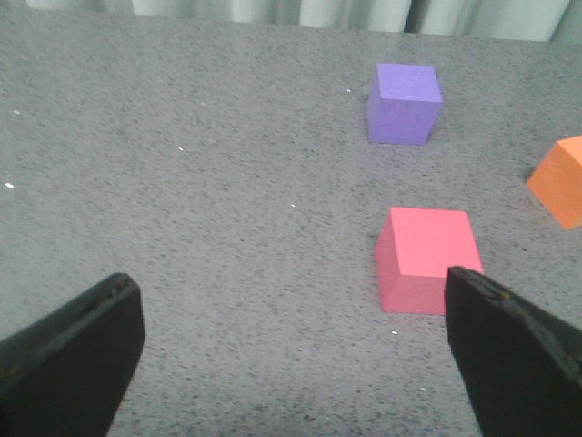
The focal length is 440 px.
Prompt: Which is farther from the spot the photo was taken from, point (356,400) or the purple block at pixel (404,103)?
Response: the purple block at pixel (404,103)

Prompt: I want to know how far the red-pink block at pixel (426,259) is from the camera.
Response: approx. 321 millimetres

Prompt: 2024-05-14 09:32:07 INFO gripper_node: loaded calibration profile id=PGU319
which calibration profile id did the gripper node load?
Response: The gripper node loaded profile PGU319.

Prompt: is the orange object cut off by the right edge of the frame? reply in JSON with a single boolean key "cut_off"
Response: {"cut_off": true}

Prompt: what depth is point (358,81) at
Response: approx. 550 millimetres

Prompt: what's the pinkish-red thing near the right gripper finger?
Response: It's a plain pinkish-red block.

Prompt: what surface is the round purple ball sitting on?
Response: The purple thing is a block, not a ball, and it's on a grey speckled surface.

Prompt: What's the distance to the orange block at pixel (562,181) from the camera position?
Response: approx. 412 millimetres

